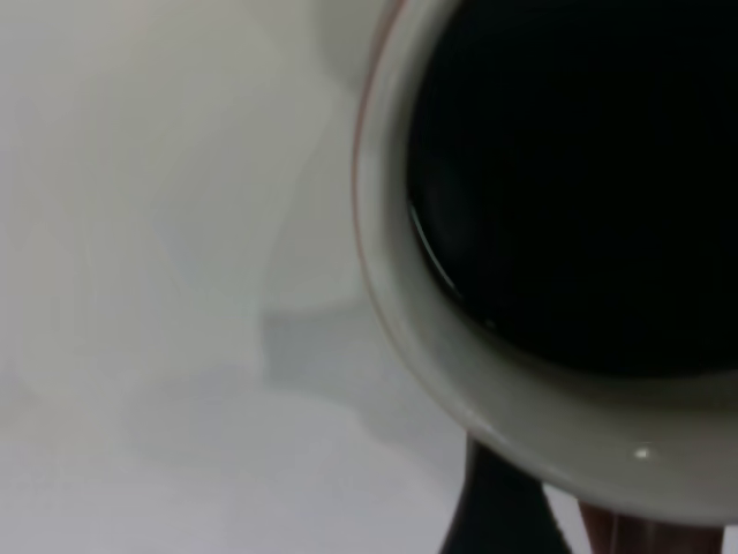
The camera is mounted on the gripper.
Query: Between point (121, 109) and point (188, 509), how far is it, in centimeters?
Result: 12.8 cm
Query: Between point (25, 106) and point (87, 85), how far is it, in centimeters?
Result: 1.9 cm
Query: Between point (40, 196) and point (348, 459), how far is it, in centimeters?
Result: 11.7 cm
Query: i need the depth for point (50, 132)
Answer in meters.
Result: 0.193 m
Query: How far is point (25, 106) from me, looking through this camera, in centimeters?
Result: 19.2 cm
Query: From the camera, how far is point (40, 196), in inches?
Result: 7.9 in
